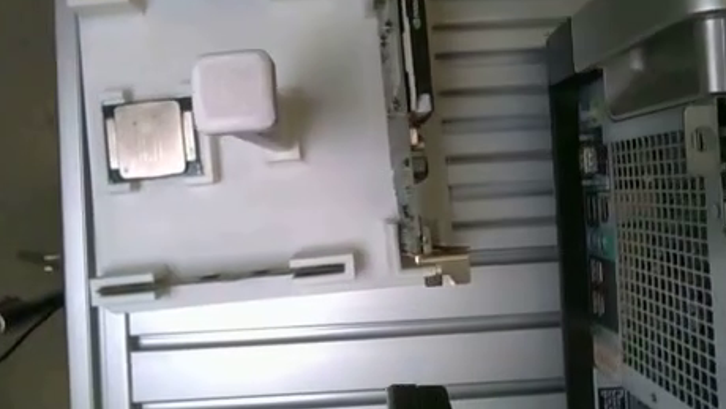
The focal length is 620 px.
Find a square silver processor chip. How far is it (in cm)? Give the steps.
Pixel: (149, 135)
Opposite edges: (146, 101), (155, 178)
Apparent size = √((155 − 146)² + (178 − 101)²) = 78 px
Real size ≈ 4.3 cm
Depth = focal length × real size ÷ apparent size = 620 × 4.3 ÷ 78 = 34.2 cm
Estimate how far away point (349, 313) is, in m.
0.37
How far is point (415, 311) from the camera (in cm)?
37.0
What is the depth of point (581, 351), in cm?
35.4
